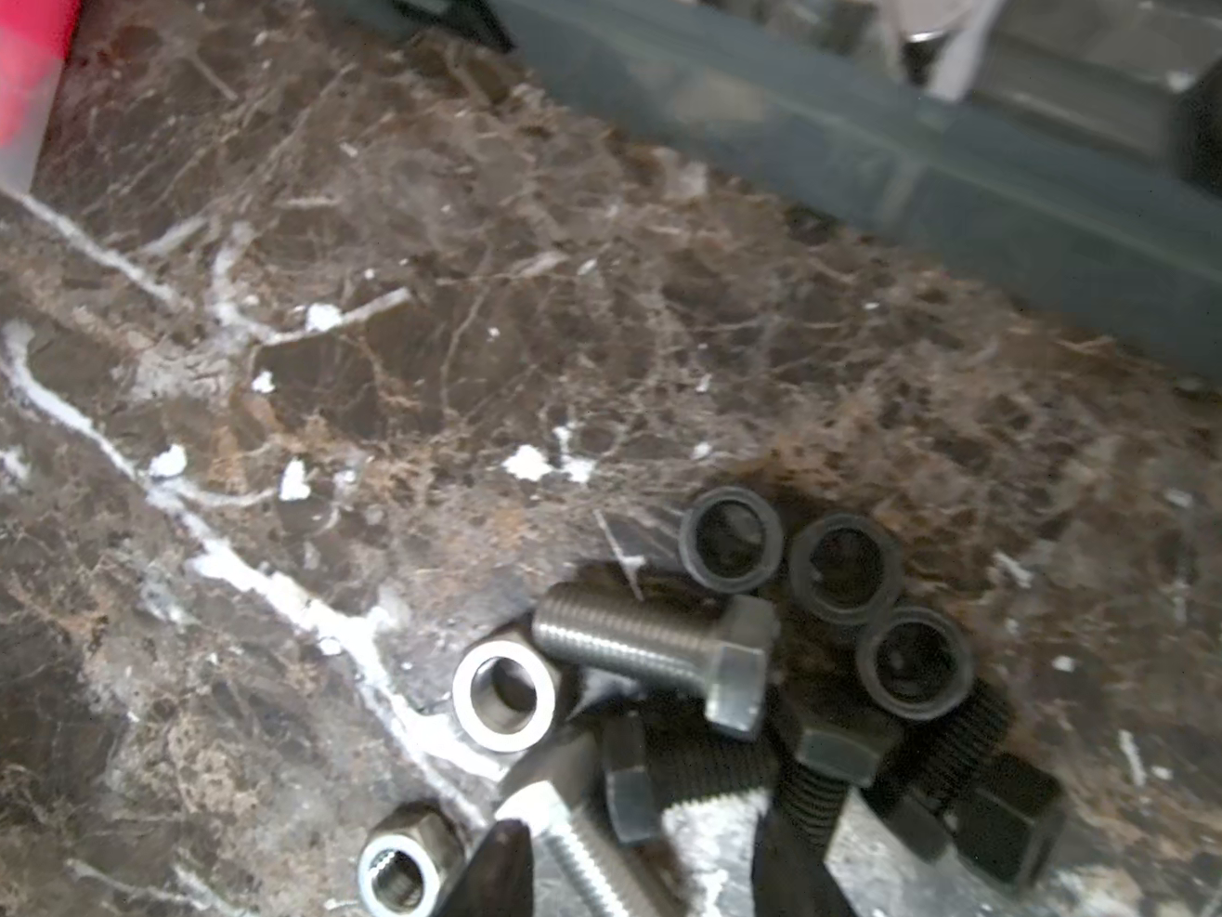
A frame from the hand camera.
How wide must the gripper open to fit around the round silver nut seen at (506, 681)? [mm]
24 millimeters
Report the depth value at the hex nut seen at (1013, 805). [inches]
4.3 inches
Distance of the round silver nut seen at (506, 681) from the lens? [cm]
14.9 centimeters
